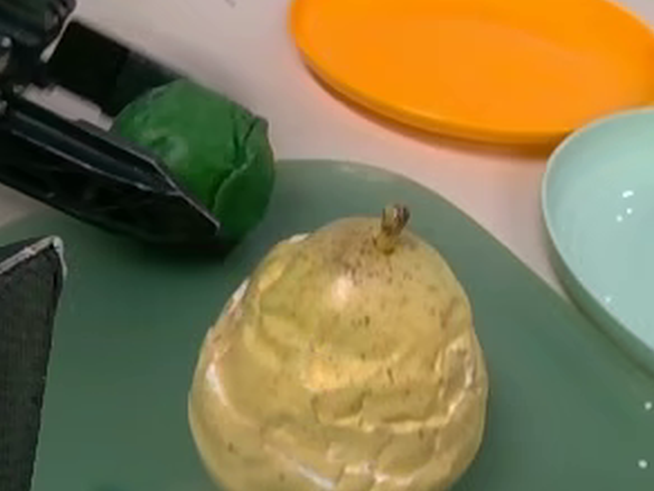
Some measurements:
1. ok so the point at (314,265) and the point at (491,140), which one is further away from the camera in this shot
the point at (491,140)
2. Which is further into the scene, the point at (204,119) or the point at (417,41)?
the point at (417,41)
3. how far between the point at (287,377) and the point at (605,211)
0.216 m
4. Does the point at (287,377) or the point at (626,285) sit farther from the camera?
the point at (626,285)
5. Estimate how far from the lens the point at (605,211) is.
0.366 m
6. How far does the point at (314,265) sit from the point at (491,140)?
0.215 m
7. What's the 3D distance the point at (204,119) to the point at (417,41)?
0.224 m
